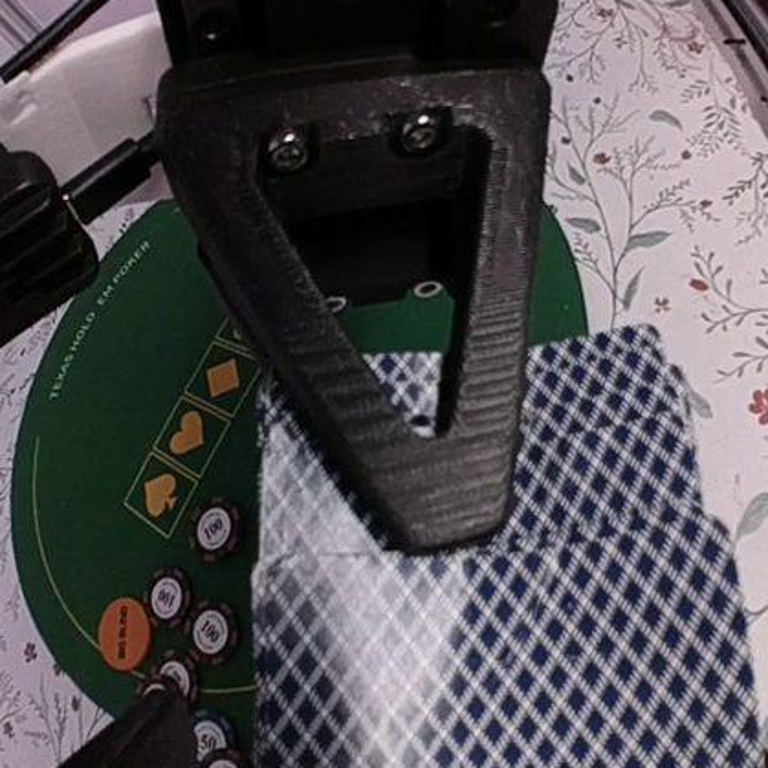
(1) How far must the jaws travel forward to reach the level of the orange BIG BLIND button in millimeters? Reply in plain English.
Solution: Approx. 199 mm.
(2) Looking at the image, does the orange BIG BLIND button sit to the right of the end effector?
Solution: no
